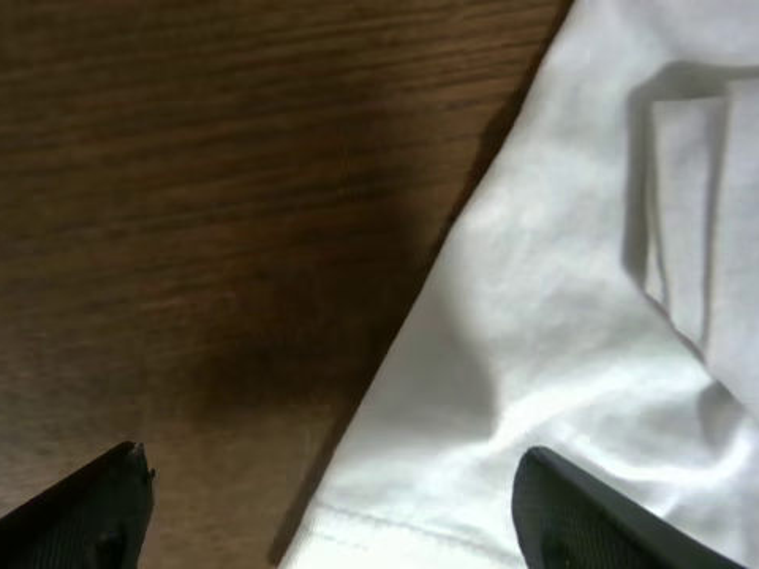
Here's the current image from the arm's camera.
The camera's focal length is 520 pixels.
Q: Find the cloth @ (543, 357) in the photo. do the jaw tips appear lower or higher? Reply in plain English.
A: The jaw tips are lower in the photo.
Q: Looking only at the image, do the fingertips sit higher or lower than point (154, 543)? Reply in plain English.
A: The fingertips are higher in the image.
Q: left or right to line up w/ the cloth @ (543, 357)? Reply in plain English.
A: Horizontally, the cloth @ (543, 357) is offset from the gripper to the right.
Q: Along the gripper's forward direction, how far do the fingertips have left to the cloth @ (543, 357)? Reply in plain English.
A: The cloth @ (543, 357) lies ahead of the gripper tips, along the gripper axis, by 0.8 inches.
